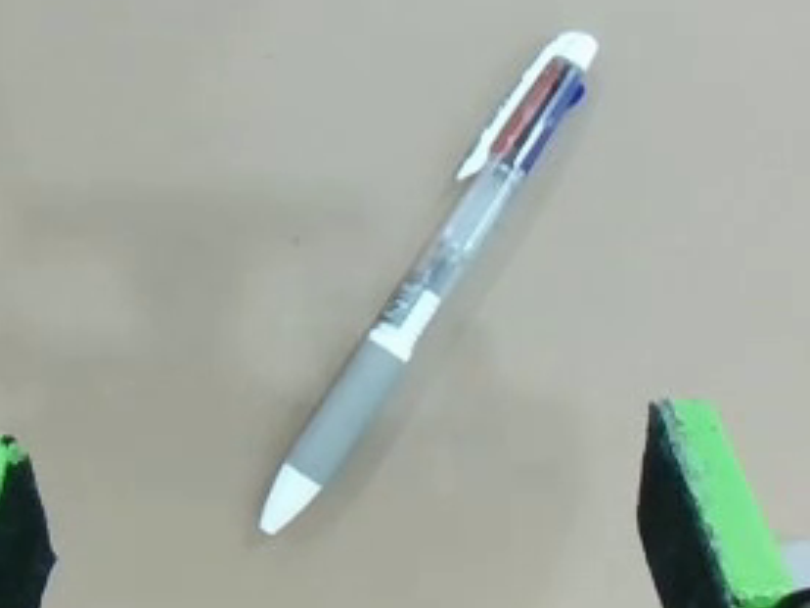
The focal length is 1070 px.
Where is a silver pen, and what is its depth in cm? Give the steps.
Location: (441, 280)
Endpoints: (262, 532), (585, 35)
Size in the image = √((585 − 262)² + (532 − 35)²) = 593 px
True size ≈ 14.2 cm
Distance from the camera = focal length × true size / size in the image = 1070 × 14.2 / 593 = 25.6 cm
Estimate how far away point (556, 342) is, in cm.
25.4
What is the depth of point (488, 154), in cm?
25.2
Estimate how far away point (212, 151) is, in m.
0.247
